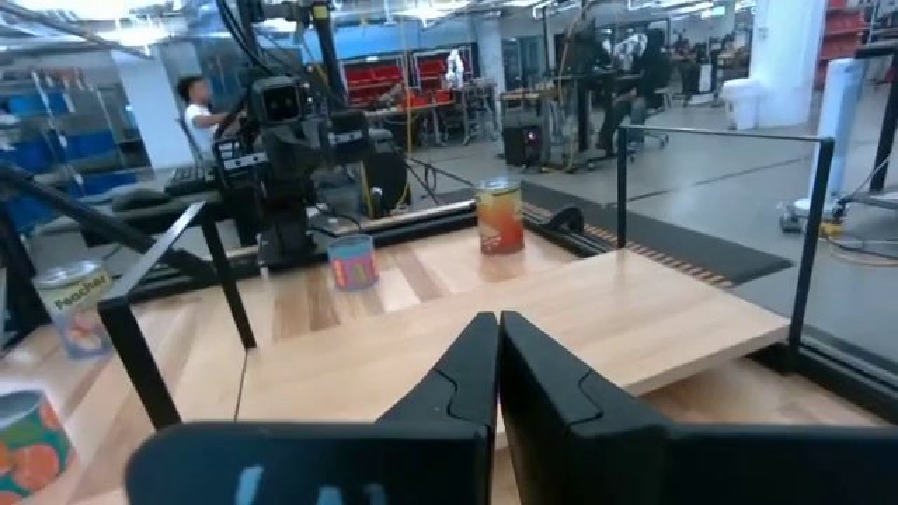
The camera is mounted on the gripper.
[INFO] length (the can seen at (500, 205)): 109 mm
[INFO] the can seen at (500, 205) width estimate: 65 mm
